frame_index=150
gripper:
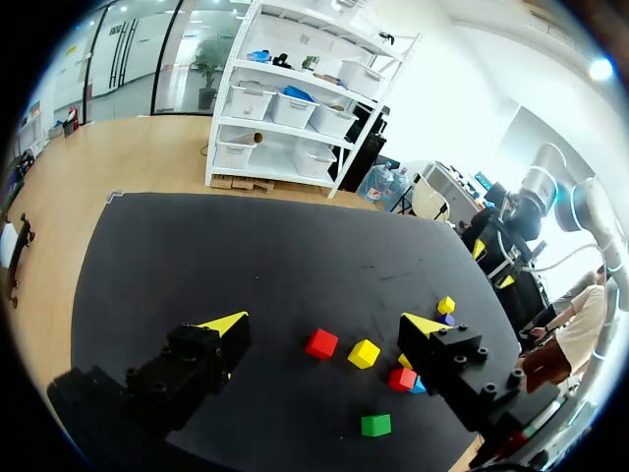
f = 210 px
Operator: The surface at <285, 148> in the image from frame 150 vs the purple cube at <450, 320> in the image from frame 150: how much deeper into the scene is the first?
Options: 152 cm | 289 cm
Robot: 152 cm
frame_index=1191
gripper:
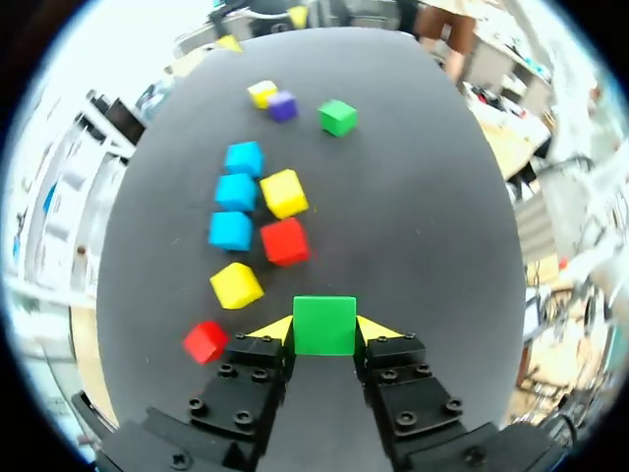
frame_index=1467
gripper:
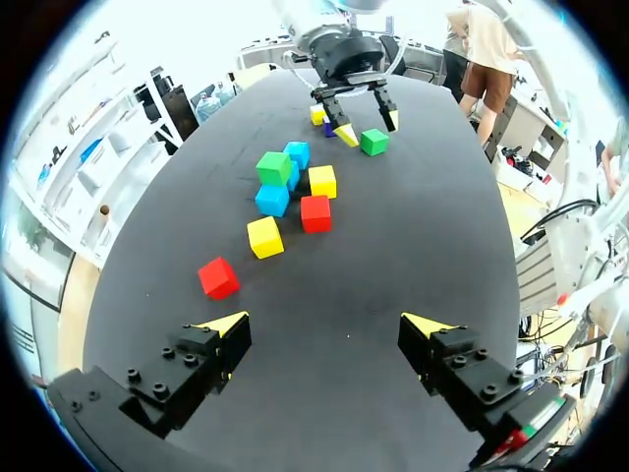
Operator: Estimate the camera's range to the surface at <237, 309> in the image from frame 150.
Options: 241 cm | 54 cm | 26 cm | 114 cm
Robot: 26 cm
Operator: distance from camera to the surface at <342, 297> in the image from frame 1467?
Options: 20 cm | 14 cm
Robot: 20 cm
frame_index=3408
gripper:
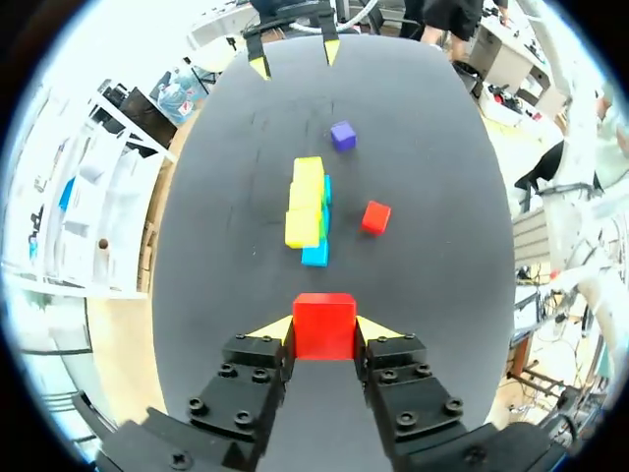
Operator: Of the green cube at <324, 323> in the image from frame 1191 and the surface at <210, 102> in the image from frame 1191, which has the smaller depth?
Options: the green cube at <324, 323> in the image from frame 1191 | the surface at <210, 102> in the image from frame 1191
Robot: the green cube at <324, 323> in the image from frame 1191
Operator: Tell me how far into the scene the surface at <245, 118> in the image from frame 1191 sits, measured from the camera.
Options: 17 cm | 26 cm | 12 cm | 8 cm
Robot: 26 cm
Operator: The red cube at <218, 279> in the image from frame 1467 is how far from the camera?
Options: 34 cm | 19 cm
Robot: 19 cm
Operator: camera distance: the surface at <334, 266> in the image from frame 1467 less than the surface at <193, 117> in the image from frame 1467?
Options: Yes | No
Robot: Yes
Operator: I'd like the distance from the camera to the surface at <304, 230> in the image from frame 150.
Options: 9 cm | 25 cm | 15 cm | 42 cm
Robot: 42 cm
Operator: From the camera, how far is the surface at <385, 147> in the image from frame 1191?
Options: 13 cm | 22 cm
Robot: 22 cm
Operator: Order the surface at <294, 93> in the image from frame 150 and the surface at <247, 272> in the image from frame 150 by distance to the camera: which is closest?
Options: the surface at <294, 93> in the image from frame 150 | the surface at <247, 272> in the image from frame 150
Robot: the surface at <247, 272> in the image from frame 150
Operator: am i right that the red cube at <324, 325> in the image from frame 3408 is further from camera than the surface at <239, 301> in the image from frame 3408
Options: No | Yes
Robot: No
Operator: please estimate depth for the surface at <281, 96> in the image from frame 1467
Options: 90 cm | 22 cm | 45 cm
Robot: 45 cm
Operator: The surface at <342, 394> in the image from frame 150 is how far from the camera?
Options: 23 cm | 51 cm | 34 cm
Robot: 23 cm
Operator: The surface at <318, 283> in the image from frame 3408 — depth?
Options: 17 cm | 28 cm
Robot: 28 cm
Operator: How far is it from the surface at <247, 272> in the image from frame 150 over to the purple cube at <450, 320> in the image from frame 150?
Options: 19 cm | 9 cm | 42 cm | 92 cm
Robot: 42 cm
